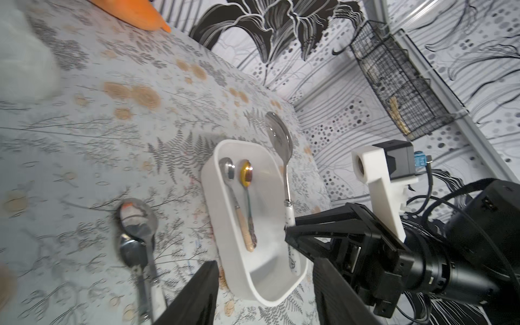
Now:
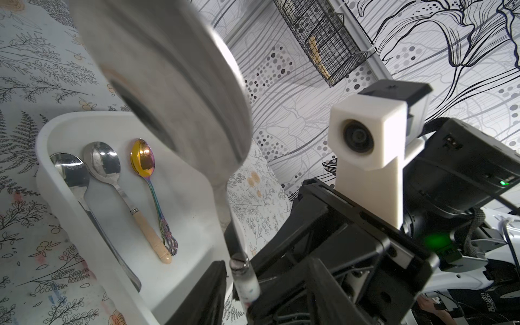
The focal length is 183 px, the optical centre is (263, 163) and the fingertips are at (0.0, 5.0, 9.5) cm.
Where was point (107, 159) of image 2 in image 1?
[230, 169]
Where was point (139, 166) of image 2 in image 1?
[244, 178]
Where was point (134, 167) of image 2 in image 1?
[241, 178]
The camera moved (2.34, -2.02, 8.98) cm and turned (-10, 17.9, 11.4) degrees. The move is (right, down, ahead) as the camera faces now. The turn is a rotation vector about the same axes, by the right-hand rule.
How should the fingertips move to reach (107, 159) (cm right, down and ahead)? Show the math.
Same point in image 1: (230, 169)
Lens distortion: small
With the camera's turn undone = (230, 169) rotated by (10, -17.9, -11.4) degrees = (164, 149)
Disparity in x = 164 - 107 = 57 px
Pixels from centre = 164 - 263 = -99 px
Depth = (focal length * move right - pixels from centre * move ahead) / disparity = (183 * 2.34 - (-99) * 8.98) / 57 = (428.22 - (-889.02)) / 57 = 1317.24 / 57 = 23.1 cm
Right of the camera = (x - centre x) * depth / focal length = (107 - 263) * 23.1 / 183 = -19.7 cm
Down from the camera = (y - centre y) * depth / focal length = (159 - 163) * 23.1 / 183 = -0.5 cm
From the fingertips = (right, down, depth) - fingertips = (-19.7, -0.5, 23.1) - (0.0, 5.0, 9.5) = (-19.7, -5.5, 13.6) cm
Is that point where the fingertips would close? no
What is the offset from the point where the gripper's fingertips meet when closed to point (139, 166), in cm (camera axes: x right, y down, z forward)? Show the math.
Same point in image 1: (244, 178)
Lens distortion: small
With the camera's turn undone = (244, 178) rotated by (10, -17.9, -11.4) degrees = (183, 156)
Disparity in x = 183 - 139 = 44 px
Pixels from centre = 183 - 263 = -80 px
Depth = (focal length * move right - pixels from centre * move ahead) / disparity = (183 * 2.34 - (-80) * 8.98) / 44 = (428.22 - (-718.4)) / 44 = 1146.62 / 44 = 26.1 cm
Right of the camera = (x - centre x) * depth / focal length = (139 - 263) * 26.1 / 183 = -17.7 cm
Down from the camera = (y - centre y) * depth / focal length = (166 - 163) * 26.1 / 183 = 0.4 cm
From the fingertips = (right, down, depth) - fingertips = (-17.7, 0.4, 26.1) - (0.0, 5.0, 9.5) = (-17.7, -4.6, 16.6) cm
Is that point where the fingertips would close? no
